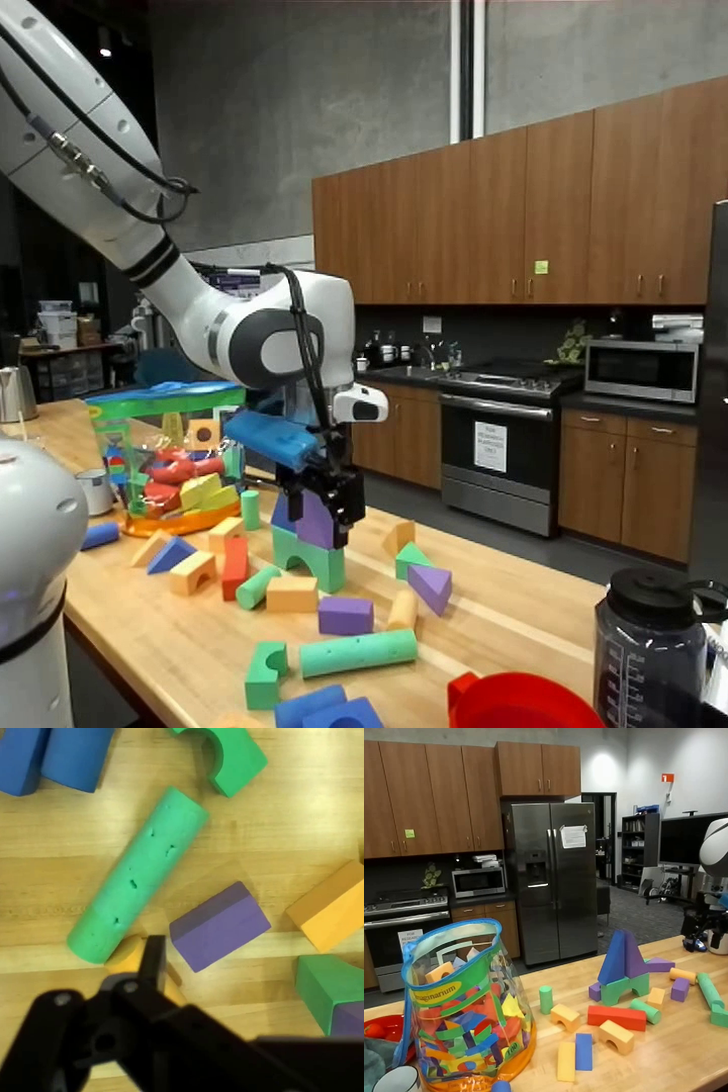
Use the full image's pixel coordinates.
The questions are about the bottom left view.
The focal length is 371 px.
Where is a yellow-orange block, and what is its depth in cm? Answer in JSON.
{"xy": [342, 905], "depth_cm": 30.1}
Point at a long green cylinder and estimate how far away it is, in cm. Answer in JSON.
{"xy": [140, 875], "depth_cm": 27.5}
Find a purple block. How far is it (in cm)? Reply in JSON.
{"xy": [220, 927], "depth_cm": 29.5}
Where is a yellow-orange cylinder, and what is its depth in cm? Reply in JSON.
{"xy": [128, 953], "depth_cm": 30.3}
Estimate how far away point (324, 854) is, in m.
0.33
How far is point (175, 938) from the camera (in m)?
0.30
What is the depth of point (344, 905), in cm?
30.0
